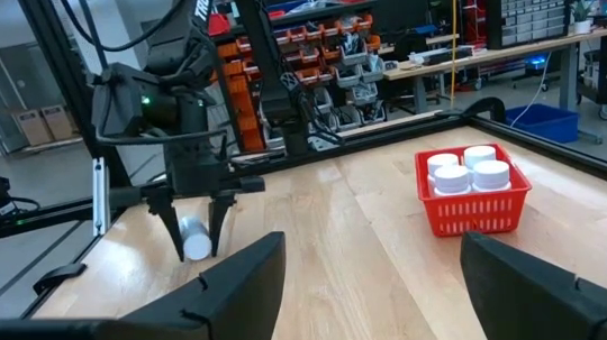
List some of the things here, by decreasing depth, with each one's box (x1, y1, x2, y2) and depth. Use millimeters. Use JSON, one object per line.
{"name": "cardboard box", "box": [42, 105, 78, 140], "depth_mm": 4704}
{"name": "cardboard box", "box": [13, 110, 53, 146], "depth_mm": 4664}
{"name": "blue plastic bin", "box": [506, 104, 579, 143], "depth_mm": 2581}
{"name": "orange storage bin", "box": [368, 35, 381, 52], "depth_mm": 2256}
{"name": "orange storage bin", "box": [323, 46, 341, 61], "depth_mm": 2206}
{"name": "orange storage bin", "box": [356, 13, 373, 30], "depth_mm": 2181}
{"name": "red plastic basket", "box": [415, 144, 532, 237], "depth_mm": 389}

